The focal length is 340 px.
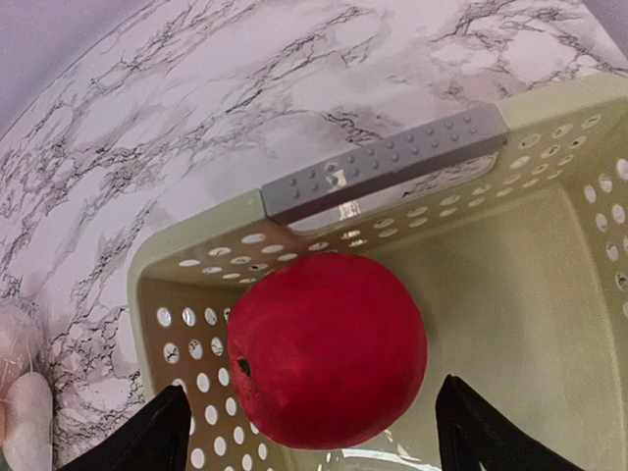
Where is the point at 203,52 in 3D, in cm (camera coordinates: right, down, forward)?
(-8.8, -15.4, 25.2)

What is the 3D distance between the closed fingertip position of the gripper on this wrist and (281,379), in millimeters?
14

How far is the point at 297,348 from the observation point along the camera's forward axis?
0.340 feet

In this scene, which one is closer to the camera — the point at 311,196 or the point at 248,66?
the point at 311,196

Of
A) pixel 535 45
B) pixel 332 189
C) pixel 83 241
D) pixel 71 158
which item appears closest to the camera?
pixel 332 189

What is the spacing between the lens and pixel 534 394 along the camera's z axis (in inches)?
5.12

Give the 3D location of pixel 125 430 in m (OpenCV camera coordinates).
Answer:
(-0.044, 0.047, 0.064)

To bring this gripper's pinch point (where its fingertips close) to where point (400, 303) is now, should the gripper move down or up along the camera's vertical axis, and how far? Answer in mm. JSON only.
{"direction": "up", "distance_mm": 25}

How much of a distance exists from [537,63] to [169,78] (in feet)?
0.94

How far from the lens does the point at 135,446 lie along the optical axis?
59 millimetres

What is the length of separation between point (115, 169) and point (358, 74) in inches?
8.35

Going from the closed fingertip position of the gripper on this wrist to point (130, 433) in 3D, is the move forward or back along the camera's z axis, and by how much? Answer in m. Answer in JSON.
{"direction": "back", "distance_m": 0.031}

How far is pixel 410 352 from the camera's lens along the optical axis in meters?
0.11

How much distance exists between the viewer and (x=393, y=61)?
7.61 inches

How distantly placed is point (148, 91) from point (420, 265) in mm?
266

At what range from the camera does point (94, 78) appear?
31.0cm

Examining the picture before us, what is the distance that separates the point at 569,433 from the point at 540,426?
0.02m

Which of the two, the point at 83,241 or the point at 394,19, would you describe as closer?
the point at 394,19

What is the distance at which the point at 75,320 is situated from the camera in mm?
241

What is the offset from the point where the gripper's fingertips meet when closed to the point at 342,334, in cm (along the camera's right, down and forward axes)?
(0.9, -1.9, 1.1)

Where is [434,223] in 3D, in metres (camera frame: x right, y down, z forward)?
(0.060, -0.005, 0.153)

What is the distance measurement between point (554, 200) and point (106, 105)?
380 mm

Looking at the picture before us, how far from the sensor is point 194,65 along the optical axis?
0.824 feet

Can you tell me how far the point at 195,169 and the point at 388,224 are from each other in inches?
5.78

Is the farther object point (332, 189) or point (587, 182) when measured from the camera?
point (587, 182)

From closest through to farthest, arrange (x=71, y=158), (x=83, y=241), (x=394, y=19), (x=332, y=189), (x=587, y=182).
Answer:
(x=332, y=189)
(x=587, y=182)
(x=394, y=19)
(x=83, y=241)
(x=71, y=158)

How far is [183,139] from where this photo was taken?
23.5cm
